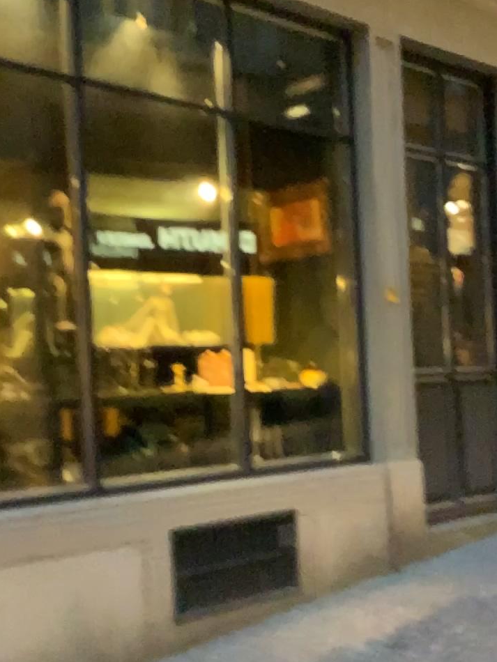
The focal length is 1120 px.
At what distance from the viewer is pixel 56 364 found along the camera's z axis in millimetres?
4089

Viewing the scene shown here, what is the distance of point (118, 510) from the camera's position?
3853mm

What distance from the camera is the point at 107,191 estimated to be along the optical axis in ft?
13.3

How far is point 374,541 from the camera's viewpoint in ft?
16.1

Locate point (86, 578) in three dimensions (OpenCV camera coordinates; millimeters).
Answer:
(-544, 835, 3731)

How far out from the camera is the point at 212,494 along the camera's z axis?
166 inches

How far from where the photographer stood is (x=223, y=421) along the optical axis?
4.58 metres

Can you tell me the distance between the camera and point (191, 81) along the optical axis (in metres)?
4.43

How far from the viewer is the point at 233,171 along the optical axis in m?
4.57

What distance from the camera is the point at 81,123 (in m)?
4.00

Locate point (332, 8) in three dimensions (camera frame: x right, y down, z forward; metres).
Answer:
(0.37, -1.43, 5.06)
